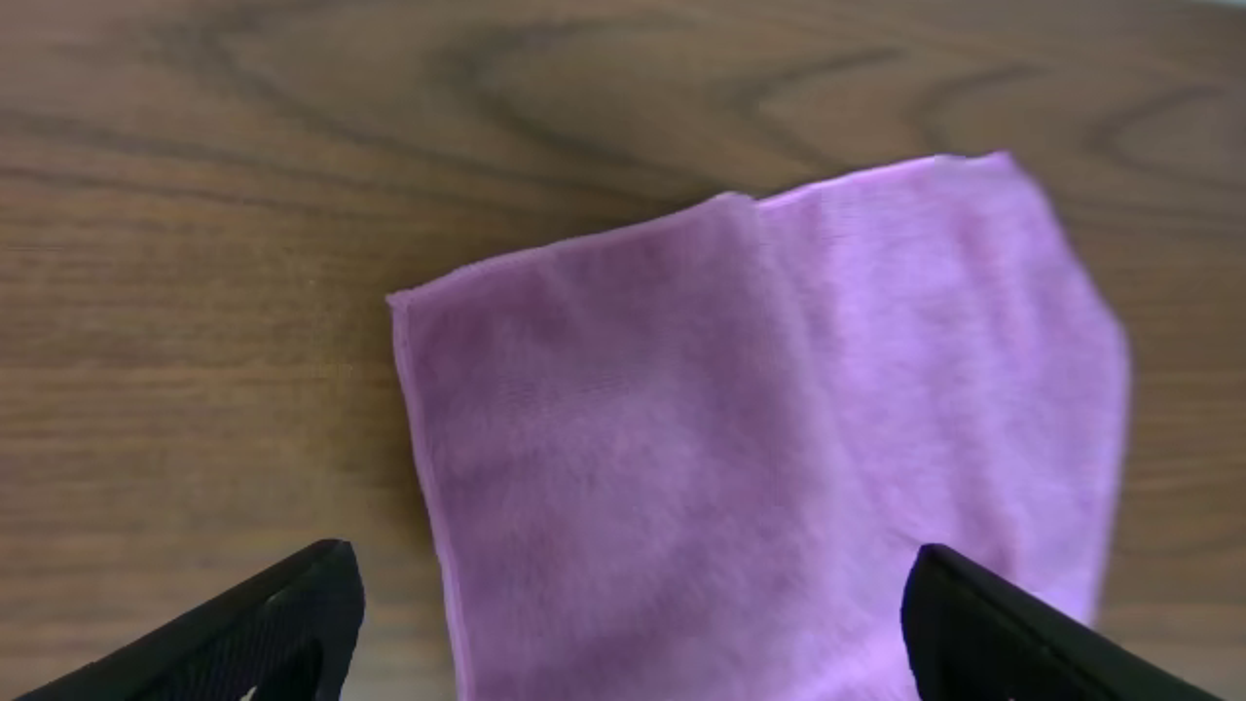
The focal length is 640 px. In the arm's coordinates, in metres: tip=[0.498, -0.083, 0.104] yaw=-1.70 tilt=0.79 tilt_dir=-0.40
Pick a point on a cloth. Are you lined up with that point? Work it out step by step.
Cloth: at (746, 392)
Where the gripper would land, going straight down: (529, 559)
Gap right in the picture ~ 0.074 m
Gap up in the picture ~ 0.058 m
Picture right, in the arm's axes = (cos(yaw), sin(yaw)) = (cos(-1.70), sin(-1.70)) = (-0.129, -0.992)
Picture up, in the arm's axes = (-sin(yaw), cos(yaw)) = (0.992, -0.129)
Move = gap right * picture right + gap up * picture up = 0.074 * (-0.129, -0.992) + 0.058 * (0.992, -0.129) = (0.048, -0.081) m
Target = tip + move = (0.498, -0.083) + (0.048, -0.081) = (0.546, -0.164) m
Length of the move = sqrt(0.048**2 + (-0.081)**2) = 0.094 m
Lined up (within 0.02 m)? 0.094 >= 0.02, so no
